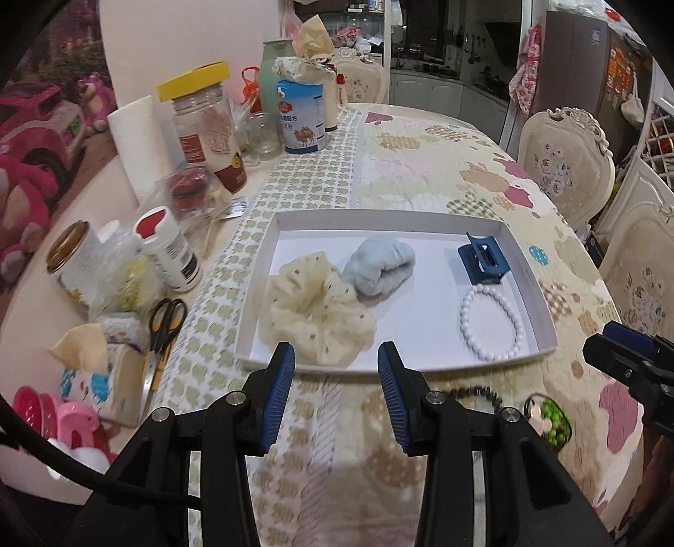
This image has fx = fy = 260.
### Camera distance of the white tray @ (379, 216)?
I'd say 13.2 in.

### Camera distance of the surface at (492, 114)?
I'd say 71.8 in.

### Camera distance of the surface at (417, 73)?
I'd say 88.8 in.

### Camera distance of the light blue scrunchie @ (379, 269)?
I'd say 9.9 in.

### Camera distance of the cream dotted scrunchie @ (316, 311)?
I'd say 9.7 in.

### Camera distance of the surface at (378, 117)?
I'd say 27.3 in.

